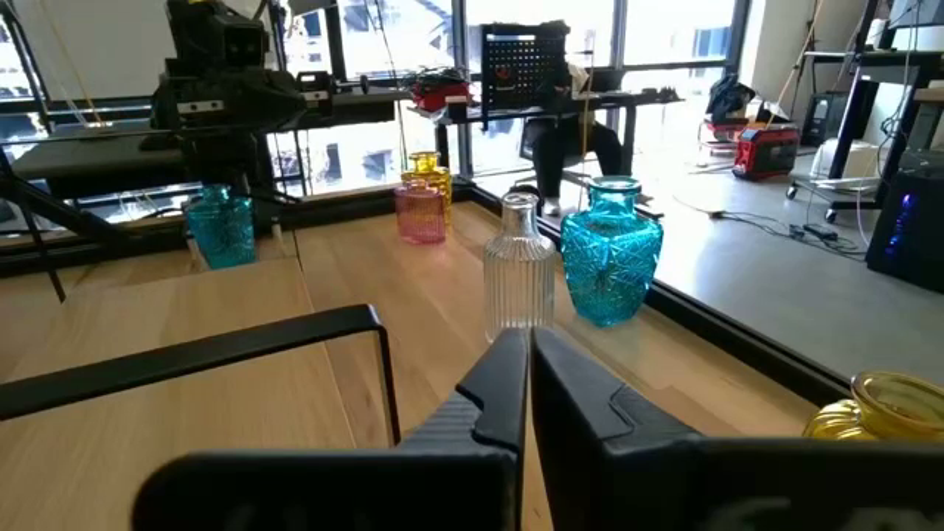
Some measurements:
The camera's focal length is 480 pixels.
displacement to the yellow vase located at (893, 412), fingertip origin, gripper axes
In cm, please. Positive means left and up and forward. (-14.7, -6.0, 5.6)
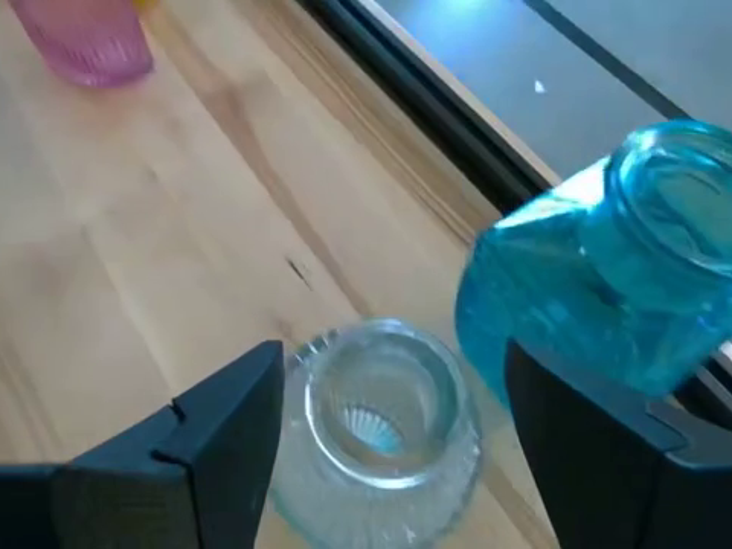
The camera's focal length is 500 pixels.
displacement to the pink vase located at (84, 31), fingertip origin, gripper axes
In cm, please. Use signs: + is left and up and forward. (15.5, 8.6, 20.2)
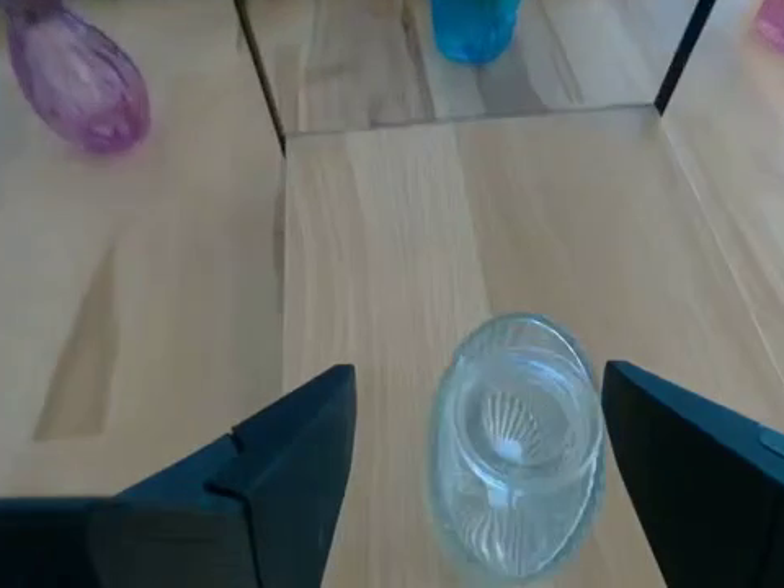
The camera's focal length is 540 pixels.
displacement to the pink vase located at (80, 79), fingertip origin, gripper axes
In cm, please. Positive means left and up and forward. (19.8, 6.5, 20.7)
